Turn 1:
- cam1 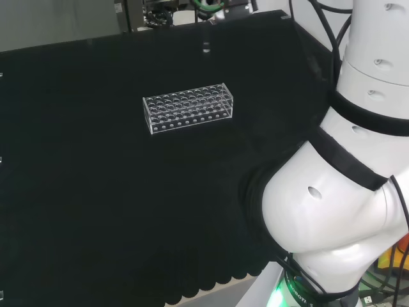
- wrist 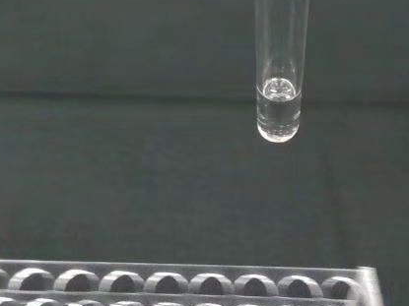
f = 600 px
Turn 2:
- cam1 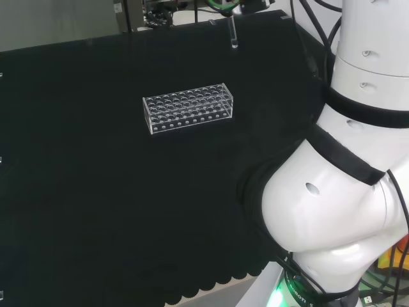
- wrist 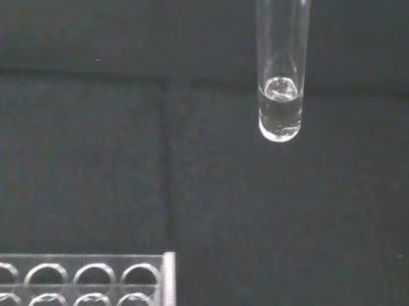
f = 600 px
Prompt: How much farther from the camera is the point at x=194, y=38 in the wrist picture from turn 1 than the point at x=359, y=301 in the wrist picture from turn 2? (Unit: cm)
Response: 16.2 centimeters

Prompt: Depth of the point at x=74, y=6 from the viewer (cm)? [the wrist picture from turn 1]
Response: ~60.2 centimeters

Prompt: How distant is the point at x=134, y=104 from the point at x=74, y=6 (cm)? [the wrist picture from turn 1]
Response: ~15.2 centimeters

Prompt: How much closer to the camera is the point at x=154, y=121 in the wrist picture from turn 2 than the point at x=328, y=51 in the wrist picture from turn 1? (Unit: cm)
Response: 8.8 centimeters

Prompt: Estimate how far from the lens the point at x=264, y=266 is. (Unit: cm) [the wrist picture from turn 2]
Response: ~42.0 centimeters

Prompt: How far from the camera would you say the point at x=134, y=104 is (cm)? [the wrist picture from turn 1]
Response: ~51.6 centimeters

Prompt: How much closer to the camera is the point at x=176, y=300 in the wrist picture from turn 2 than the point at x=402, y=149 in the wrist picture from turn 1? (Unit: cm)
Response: 9.8 centimeters

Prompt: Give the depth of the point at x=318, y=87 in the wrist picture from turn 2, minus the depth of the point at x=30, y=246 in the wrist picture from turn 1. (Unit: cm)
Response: 12.0 centimeters

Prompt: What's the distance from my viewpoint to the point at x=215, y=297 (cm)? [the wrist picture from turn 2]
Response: ~39.9 centimeters

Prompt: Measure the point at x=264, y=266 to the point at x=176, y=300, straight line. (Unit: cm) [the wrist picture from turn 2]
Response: ~6.7 centimeters

